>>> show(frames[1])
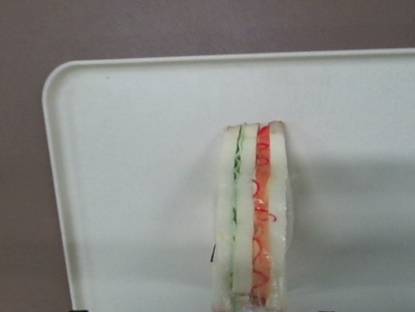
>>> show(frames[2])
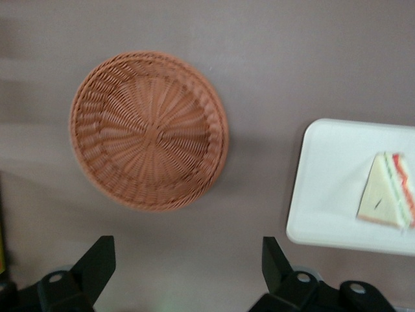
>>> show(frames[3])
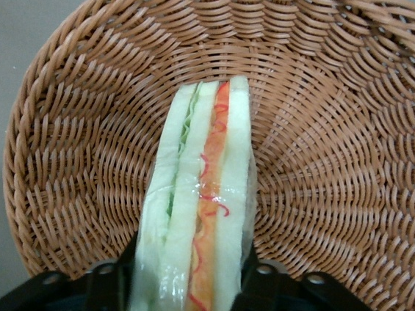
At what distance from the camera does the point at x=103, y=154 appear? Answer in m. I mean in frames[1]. 0.343 metres.
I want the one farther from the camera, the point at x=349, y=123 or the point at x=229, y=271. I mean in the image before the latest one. The point at x=229, y=271.
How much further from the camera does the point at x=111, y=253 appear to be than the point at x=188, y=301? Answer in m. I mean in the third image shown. 0.124 metres.
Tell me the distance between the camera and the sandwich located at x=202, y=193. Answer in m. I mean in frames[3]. 0.129 metres.
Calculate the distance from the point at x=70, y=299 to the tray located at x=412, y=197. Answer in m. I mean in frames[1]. 0.328 metres.
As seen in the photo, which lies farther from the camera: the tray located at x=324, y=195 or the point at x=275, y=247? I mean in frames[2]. The tray located at x=324, y=195.
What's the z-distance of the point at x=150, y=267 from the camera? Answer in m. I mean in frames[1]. 0.353 metres.
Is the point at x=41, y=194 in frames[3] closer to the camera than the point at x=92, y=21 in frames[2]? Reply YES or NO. YES.
